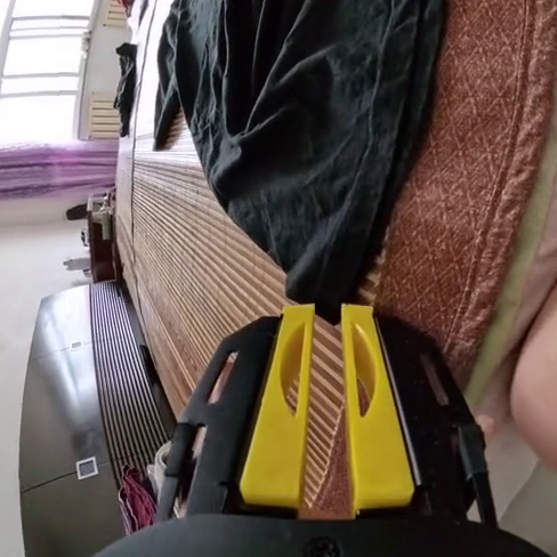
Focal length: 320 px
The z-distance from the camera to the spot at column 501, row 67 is 12.0 cm.
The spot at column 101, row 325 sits 203.9 cm from the camera.
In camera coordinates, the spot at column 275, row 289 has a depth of 34.0 cm.
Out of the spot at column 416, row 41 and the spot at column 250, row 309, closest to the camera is the spot at column 416, row 41.
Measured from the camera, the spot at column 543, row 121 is 10.9 cm away.
